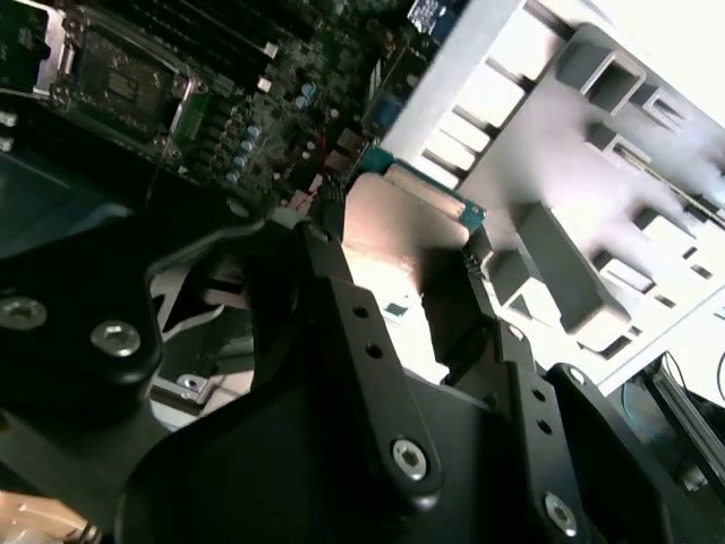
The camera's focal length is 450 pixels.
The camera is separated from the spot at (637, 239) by 14.9 in.
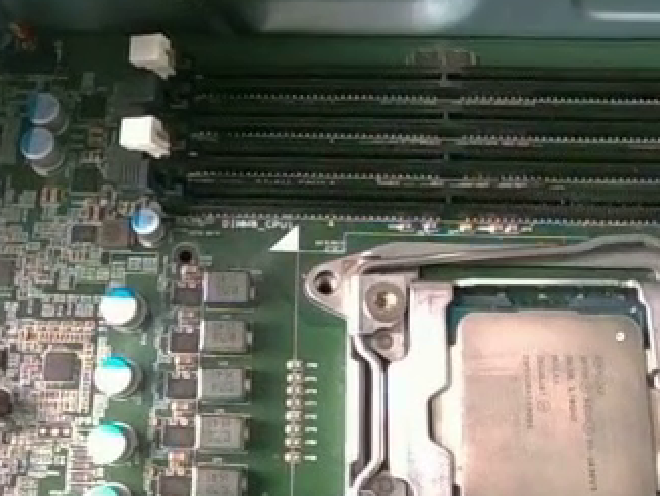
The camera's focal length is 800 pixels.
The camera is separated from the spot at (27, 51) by 7.6 in.
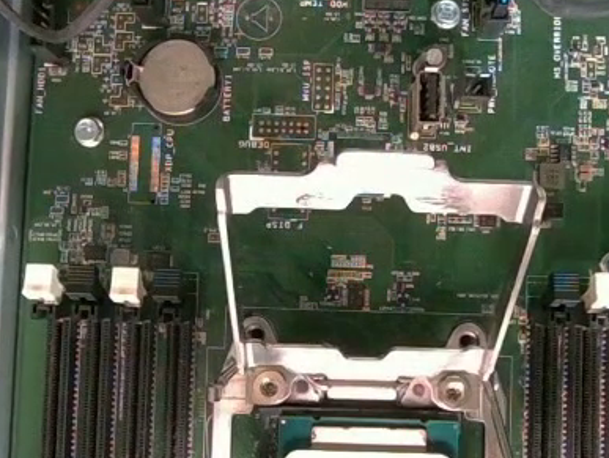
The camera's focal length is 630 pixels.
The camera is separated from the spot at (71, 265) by 6.6 in.
